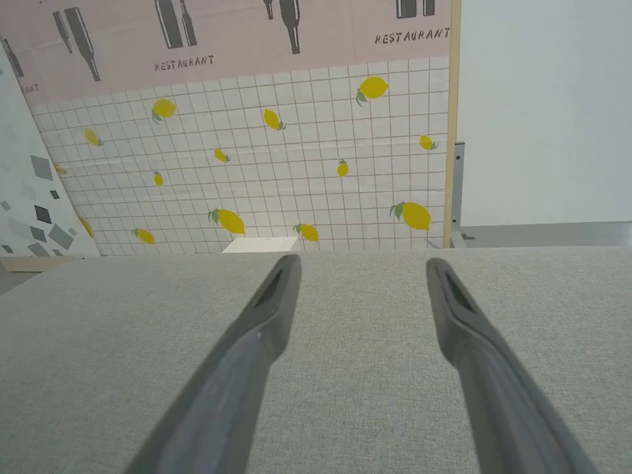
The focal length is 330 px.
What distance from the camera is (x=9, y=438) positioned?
0.277m

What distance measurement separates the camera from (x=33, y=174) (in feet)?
3.982

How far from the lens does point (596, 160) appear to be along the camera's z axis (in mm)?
906

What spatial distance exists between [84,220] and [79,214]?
2.6cm

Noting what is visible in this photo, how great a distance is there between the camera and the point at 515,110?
910 millimetres

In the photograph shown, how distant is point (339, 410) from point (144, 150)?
105.7cm

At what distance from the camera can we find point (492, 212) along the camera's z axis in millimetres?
1060

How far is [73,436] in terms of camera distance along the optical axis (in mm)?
269

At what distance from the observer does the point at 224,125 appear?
0.959 meters

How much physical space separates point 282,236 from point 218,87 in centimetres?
46.5

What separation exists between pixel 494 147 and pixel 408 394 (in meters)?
0.966

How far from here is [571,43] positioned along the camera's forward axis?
31.55 inches

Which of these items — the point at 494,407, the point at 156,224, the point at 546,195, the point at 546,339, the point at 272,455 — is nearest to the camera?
the point at 494,407

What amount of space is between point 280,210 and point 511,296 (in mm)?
795

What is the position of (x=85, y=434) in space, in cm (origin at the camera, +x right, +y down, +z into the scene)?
(-18.1, 15.5, 26.8)

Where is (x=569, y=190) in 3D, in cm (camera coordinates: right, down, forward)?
(82.2, -15.1, 96.5)

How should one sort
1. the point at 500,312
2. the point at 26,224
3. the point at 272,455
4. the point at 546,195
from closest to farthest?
the point at 272,455 < the point at 500,312 < the point at 546,195 < the point at 26,224

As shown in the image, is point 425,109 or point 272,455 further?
point 425,109

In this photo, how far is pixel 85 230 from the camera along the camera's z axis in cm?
128.3

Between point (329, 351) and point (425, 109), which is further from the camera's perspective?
point (425, 109)

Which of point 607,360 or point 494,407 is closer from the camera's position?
point 494,407

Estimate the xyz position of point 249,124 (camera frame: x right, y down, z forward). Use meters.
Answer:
(-0.183, -0.316, 0.938)

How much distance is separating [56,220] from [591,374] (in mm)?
1598
